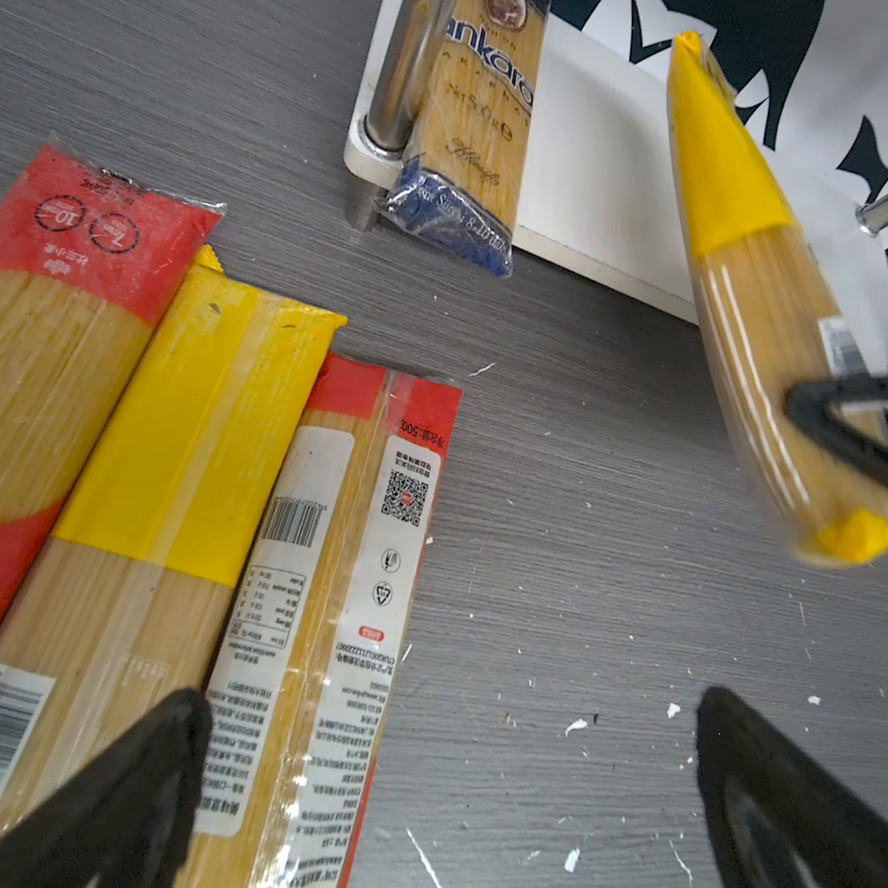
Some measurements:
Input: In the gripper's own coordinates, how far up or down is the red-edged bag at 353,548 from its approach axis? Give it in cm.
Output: 7.0 down
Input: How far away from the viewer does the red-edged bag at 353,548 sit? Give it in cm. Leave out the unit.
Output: 24.6
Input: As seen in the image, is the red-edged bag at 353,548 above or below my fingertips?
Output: above
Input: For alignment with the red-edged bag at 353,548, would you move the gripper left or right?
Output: left
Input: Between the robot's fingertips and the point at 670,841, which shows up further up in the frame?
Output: the robot's fingertips
